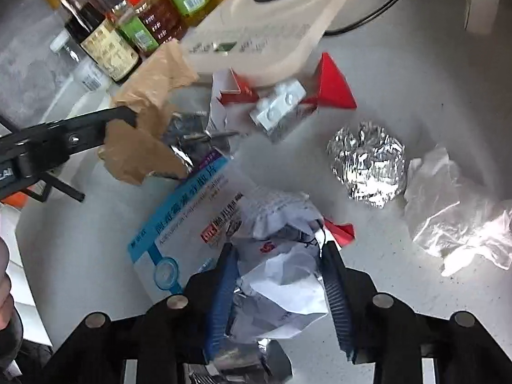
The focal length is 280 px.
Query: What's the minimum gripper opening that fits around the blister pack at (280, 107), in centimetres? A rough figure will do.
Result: 3 centimetres
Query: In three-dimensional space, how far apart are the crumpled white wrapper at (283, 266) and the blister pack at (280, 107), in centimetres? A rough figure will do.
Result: 12 centimetres
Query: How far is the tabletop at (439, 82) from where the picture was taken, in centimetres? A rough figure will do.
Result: 18 centimetres
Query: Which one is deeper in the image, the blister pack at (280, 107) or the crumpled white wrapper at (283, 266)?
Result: the blister pack
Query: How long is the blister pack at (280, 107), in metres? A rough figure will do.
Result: 0.04 metres
